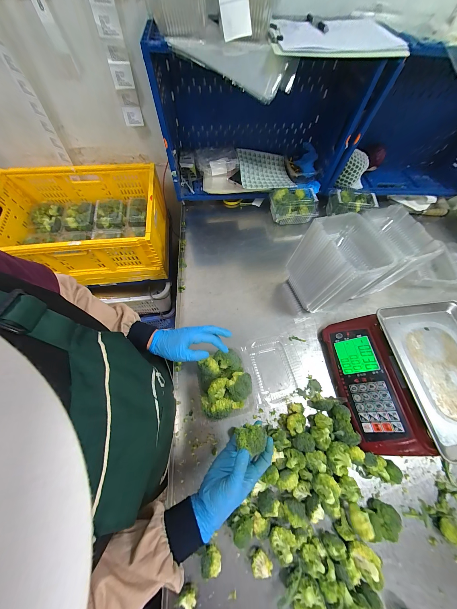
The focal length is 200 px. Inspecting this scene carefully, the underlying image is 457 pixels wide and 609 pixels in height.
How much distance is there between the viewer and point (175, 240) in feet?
3.586

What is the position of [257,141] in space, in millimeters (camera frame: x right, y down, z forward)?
(120, -671, 837)

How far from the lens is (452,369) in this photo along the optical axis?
1.537 feet

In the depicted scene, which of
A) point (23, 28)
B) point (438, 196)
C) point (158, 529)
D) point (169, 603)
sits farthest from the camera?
point (438, 196)

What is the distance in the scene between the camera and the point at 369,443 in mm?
479

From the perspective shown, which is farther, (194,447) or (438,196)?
(438,196)

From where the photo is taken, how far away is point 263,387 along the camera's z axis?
55.3cm

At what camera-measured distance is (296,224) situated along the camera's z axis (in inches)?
31.96

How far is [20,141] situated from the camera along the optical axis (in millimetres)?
726

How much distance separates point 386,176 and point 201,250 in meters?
0.862

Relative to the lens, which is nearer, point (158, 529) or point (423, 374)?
point (158, 529)

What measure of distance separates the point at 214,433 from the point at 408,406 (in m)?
0.456

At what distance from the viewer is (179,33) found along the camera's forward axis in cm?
43.8

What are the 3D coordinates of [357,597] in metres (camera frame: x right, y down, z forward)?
(0.240, 0.547, 0.380)

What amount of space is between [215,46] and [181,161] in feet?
1.198

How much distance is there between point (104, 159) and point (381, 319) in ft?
3.658

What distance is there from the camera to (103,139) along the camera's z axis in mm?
757

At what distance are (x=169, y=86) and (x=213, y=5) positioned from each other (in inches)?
9.35

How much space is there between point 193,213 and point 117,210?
35.5cm

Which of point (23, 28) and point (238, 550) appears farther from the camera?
point (23, 28)

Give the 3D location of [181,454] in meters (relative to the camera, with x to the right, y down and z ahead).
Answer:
(-0.113, 0.361, 0.490)

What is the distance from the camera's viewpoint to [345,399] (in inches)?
20.81

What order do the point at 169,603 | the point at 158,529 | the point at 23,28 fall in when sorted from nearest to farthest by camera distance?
the point at 158,529 < the point at 169,603 < the point at 23,28
